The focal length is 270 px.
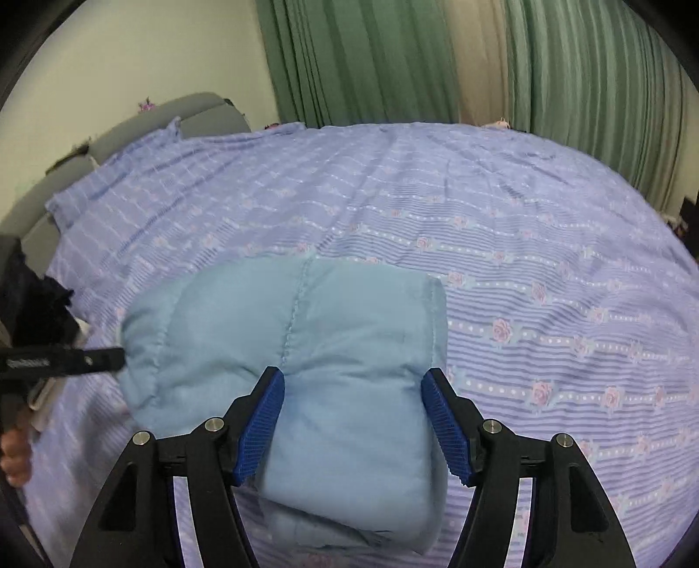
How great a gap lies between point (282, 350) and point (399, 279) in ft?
0.247

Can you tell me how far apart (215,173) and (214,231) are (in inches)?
17.71

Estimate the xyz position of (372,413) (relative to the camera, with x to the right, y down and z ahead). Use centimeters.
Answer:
(0.8, 4.8, 10.8)

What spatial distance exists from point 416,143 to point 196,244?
510mm

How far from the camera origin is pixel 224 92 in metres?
1.289

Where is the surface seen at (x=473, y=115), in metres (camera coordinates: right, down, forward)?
(0.751, -1.152, 1.276)

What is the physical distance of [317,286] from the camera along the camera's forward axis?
5.94 inches

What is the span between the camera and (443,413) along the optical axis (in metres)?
0.086

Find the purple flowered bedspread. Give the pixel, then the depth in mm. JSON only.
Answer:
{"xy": [524, 245], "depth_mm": 261}

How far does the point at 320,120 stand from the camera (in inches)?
65.44

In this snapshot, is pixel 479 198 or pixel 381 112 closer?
pixel 479 198

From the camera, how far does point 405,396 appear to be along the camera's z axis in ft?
0.368

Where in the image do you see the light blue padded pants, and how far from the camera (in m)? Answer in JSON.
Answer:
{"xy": [306, 341], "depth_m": 0.132}

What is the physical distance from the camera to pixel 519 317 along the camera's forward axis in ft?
0.660

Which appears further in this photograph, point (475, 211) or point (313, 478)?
point (475, 211)

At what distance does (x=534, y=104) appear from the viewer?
3.403 feet

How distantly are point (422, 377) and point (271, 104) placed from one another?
92.67 inches

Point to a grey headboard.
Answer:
[144,127]

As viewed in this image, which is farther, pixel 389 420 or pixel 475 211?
pixel 475 211

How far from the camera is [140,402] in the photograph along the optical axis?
0.394 ft
